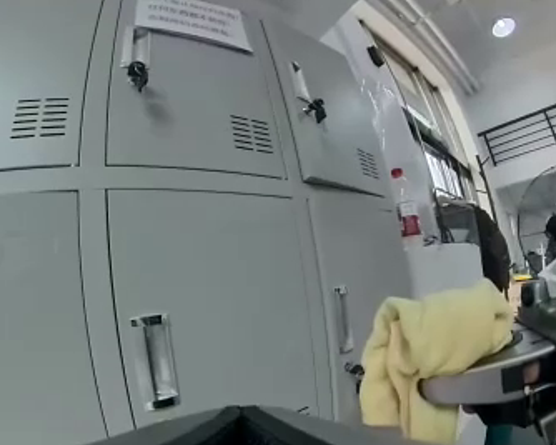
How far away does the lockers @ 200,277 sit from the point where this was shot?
0.284 metres

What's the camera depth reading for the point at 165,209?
0.285 metres

